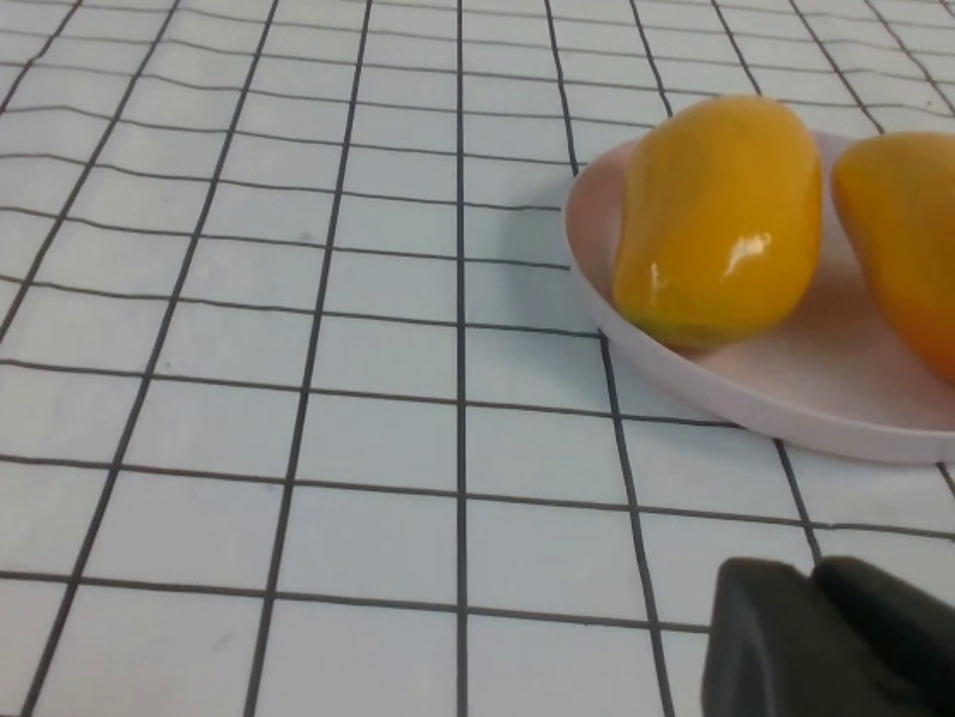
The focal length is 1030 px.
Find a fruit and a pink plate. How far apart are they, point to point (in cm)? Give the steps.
Fruit: at (721, 219), depth ~ 30.6 cm
Pink plate: at (827, 382), depth ~ 33.7 cm
Difference in the image plane ~ 6.4 cm
Depth difference = 33.7 - 30.6 = 3.1 cm
Straight-line distance = sqrt(difference in the image plane**2 + depth difference**2) = sqrt(6.4**2 + 3.1**2) = 7.1 cm
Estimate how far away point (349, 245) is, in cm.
38.7
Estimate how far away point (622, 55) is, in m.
0.531
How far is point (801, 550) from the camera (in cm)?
28.6
